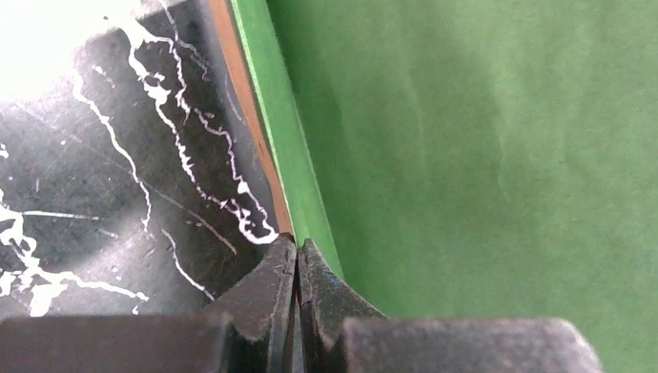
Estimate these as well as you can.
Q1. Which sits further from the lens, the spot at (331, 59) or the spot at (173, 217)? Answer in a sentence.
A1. The spot at (173, 217) is further away.

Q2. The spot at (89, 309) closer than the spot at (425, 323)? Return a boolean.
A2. False

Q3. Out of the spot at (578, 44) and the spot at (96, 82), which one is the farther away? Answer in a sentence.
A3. The spot at (96, 82) lies farther out.

